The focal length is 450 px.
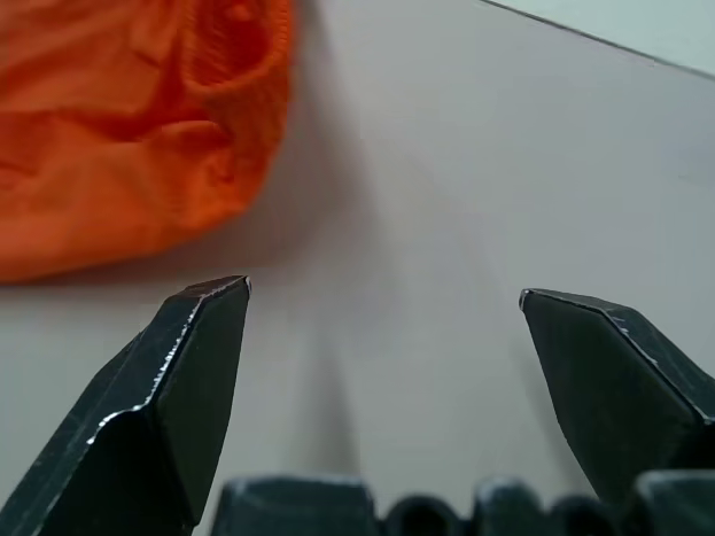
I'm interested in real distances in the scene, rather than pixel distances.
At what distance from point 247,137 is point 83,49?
0.123m

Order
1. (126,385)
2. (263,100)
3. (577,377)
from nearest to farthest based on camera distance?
(126,385) → (577,377) → (263,100)

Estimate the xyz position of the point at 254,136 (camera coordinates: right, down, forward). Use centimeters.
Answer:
(-3.4, -4.4, 14.9)

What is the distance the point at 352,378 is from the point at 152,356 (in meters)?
0.099

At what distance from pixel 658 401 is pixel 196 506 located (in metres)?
0.067

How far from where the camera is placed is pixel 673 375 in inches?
2.42

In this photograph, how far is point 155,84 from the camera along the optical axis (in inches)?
7.66

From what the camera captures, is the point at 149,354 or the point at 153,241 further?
the point at 153,241

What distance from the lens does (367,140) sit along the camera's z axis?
21.3cm

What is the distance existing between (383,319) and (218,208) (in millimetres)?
71

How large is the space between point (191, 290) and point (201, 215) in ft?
0.269

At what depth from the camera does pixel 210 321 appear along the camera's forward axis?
0.073 m

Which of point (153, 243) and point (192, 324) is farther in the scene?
point (153, 243)

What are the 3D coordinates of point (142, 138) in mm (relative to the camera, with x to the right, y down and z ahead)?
(-89, -54, 185)

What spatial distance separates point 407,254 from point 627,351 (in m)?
0.117

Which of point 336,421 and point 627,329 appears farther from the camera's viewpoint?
point 336,421

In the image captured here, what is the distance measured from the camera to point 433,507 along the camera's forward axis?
60 millimetres

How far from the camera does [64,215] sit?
0.169 m

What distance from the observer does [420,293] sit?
0.562ft

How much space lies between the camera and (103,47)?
0.205 metres

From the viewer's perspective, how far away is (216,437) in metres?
0.074

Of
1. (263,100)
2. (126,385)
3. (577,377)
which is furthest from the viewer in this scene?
(263,100)

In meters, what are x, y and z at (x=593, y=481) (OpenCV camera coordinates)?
(0.039, 0.035, 0.074)
